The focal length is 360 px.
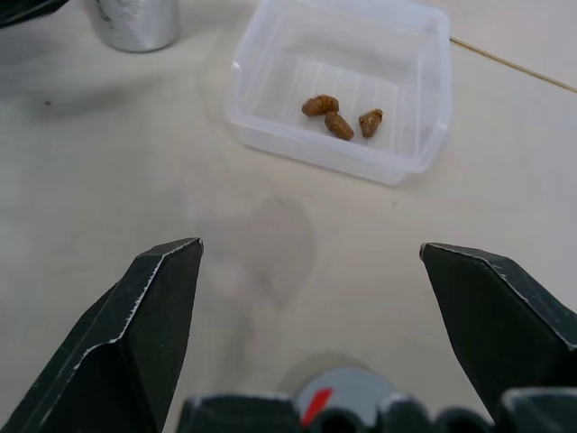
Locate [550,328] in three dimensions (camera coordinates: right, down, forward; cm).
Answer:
(4.5, 1.9, 6.0)

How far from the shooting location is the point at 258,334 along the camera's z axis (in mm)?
155

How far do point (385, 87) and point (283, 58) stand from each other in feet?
0.245

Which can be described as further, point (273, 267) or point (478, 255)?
point (273, 267)

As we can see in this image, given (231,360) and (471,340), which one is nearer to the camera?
(471,340)

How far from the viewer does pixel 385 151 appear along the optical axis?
8.56 inches

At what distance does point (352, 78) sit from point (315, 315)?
0.171 meters

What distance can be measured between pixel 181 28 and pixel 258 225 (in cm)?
16.3

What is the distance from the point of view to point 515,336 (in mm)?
66

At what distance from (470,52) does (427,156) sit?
0.152 meters

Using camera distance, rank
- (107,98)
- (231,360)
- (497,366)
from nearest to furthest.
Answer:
1. (497,366)
2. (231,360)
3. (107,98)

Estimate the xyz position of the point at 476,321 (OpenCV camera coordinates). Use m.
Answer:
(0.043, 0.023, 0.078)

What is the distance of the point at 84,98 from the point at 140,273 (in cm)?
17.8

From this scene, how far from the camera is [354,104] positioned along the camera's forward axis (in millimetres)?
237

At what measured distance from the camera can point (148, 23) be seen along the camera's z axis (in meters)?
0.222

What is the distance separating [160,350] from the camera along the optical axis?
7.0 centimetres

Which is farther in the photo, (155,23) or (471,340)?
(155,23)

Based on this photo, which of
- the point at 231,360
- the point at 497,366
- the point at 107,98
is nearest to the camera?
the point at 497,366

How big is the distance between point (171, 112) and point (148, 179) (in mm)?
48

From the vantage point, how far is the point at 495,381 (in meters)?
0.072

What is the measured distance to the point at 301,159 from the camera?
208mm

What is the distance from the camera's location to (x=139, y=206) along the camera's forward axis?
0.580 feet

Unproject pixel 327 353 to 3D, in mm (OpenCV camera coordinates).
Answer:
(19, 59, 152)
